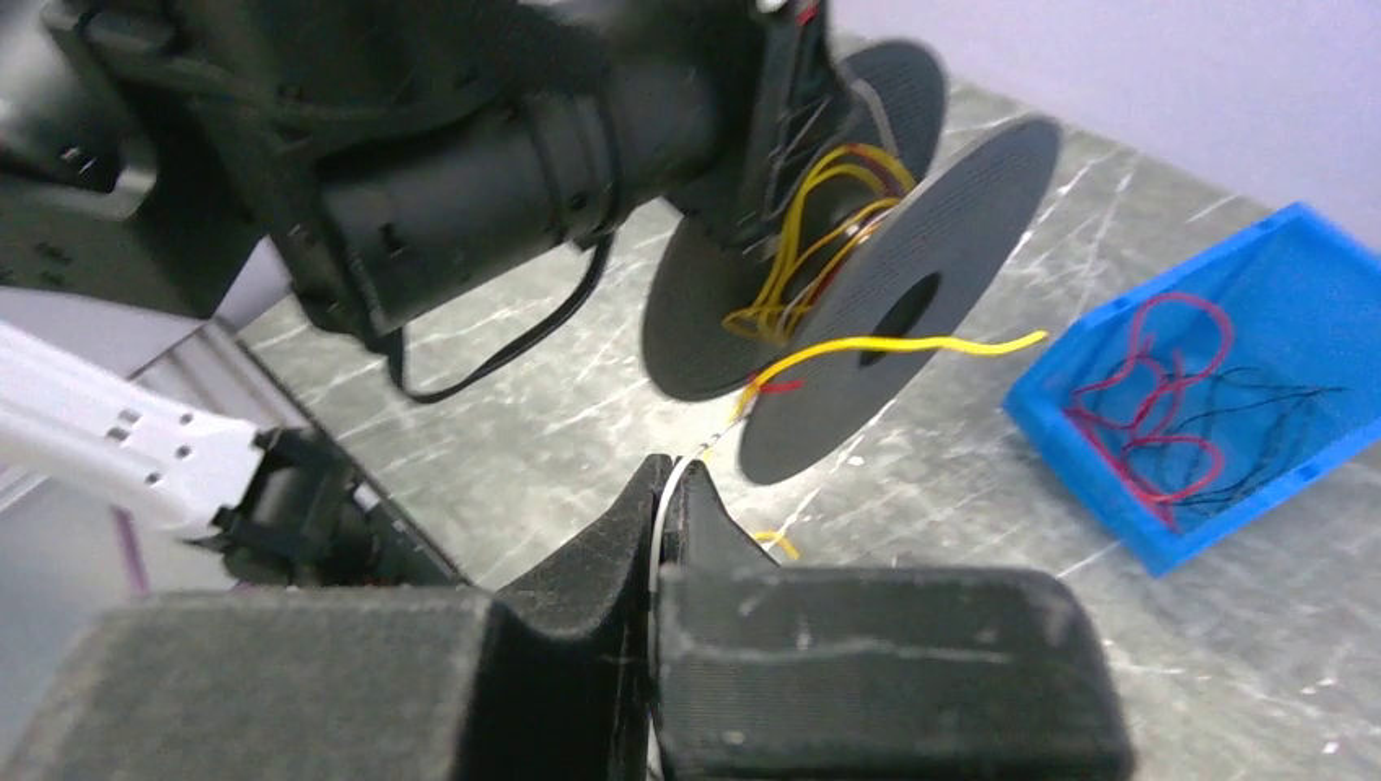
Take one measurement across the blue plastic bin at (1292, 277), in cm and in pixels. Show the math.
True size ≈ 15.8 cm
Edges: (1158, 277), (1292, 494)
Size in the image = sqrt((1292 - 1158)^2 + (494 - 277)^2) = 255 px
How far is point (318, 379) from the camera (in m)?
0.617
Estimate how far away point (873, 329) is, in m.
0.275
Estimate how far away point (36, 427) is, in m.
0.317
